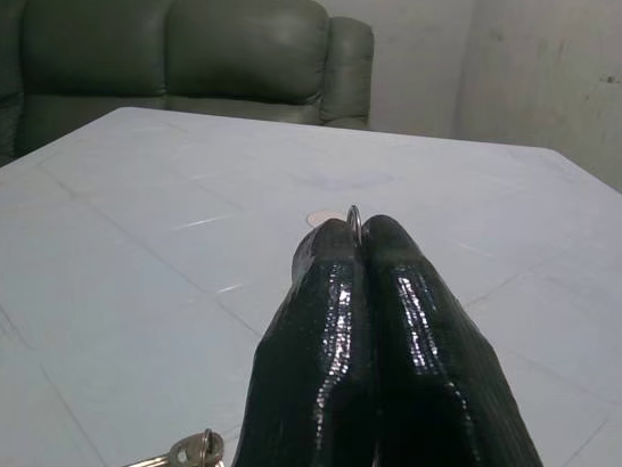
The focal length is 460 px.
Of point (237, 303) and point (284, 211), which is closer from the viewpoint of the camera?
point (237, 303)

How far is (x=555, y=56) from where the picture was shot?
1.070m

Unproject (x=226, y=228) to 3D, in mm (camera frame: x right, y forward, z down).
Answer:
(-76, 415, -5)

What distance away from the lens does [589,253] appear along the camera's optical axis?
1.404 feet

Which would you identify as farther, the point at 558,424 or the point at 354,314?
the point at 558,424

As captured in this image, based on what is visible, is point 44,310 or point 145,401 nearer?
point 145,401

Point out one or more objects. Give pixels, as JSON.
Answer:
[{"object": "thin metal ring", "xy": [350, 214]}]

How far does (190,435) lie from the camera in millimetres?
215

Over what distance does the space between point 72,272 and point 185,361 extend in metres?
0.131

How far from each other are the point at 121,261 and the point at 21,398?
0.136 meters

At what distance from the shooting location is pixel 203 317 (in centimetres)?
29.8

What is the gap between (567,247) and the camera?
0.435 meters

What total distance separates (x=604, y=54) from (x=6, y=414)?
1.058m

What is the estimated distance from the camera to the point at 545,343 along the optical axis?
0.987ft

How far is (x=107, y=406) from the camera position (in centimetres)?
22.9

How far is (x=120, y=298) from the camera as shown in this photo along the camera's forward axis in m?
0.309

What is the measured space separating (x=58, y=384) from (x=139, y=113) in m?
0.728

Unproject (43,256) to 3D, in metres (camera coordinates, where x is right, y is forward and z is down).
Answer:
(-0.201, 0.350, 0.017)
